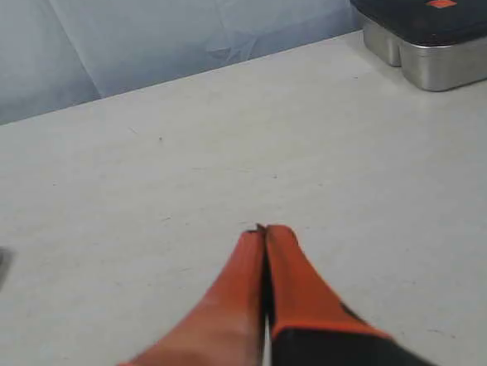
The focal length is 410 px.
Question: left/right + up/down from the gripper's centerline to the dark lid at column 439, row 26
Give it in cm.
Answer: right by 19.7, up by 4.2

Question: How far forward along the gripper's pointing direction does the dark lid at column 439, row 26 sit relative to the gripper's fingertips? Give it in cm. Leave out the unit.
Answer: 37.2

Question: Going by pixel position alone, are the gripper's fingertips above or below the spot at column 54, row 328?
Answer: above

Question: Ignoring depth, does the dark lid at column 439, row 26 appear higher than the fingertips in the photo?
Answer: yes

